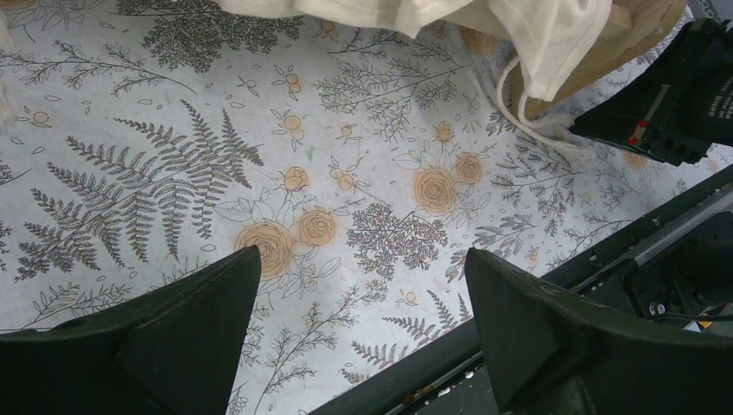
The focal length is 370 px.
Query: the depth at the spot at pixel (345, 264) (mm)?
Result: 276 mm from the camera.
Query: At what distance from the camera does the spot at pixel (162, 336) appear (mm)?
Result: Maybe 79 mm.
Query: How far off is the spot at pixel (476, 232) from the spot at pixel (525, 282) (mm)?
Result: About 222 mm apart.
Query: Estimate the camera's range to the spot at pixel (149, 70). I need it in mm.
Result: Estimated at 256 mm.
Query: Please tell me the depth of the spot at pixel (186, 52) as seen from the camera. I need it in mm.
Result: Approximately 267 mm.
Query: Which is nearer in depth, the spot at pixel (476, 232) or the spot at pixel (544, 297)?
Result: It looks like the spot at pixel (544, 297) is nearer.
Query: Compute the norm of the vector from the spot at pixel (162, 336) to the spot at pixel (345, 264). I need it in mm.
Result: It comes to 200 mm.
